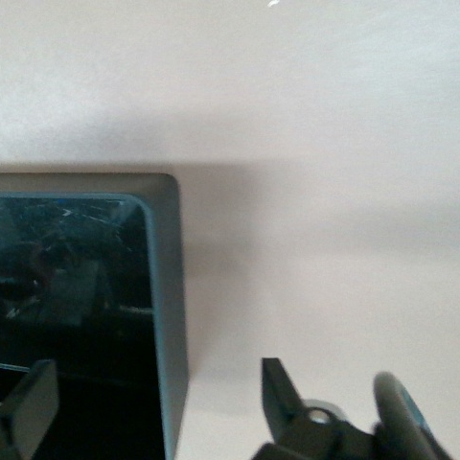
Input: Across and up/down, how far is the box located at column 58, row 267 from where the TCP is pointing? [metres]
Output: 0.102 to the left; 0.006 up
